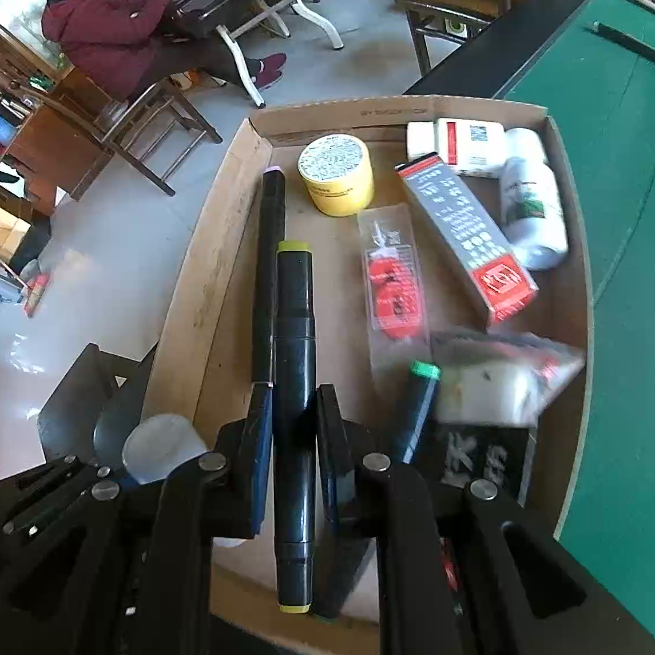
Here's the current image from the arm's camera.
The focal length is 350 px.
Query: Distance of the white bottle at x=535, y=213 from the lens? Measure in centimetres. Don't use digits. Answer "None" if you can't see it.
Result: Thirteen centimetres.
Query: Estimate the yellow jar's real width, not how big it looks in the image. Measure in centimetres. Don't use digits. Answer "None" if you can't see it.
Result: Four centimetres.
Query: Locate a green-capped marker with one point. Answer "None" if you can't see it.
Result: x=417, y=407
Query: Point to the seated person. Answer "None" if you can't see it.
Result: x=108, y=35
